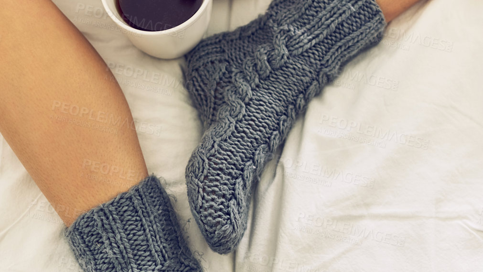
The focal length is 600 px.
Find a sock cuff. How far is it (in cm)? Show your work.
Pixel: (128, 233)
Opposite edges: (75, 254), (174, 213)
Span in pixels = √((174 - 75)² + (254 - 213)²) = 107 px
Physical span ≈ 8.8 cm
Distance = focal length · physical span / span in pixels = 600 · 8.8 / 107 = 49.3 cm
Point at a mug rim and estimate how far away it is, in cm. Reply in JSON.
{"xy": [159, 31], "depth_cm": 48.0}
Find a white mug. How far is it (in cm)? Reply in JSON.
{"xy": [179, 32], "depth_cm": 48.1}
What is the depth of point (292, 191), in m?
0.517
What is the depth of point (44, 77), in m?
0.499
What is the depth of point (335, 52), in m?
0.525
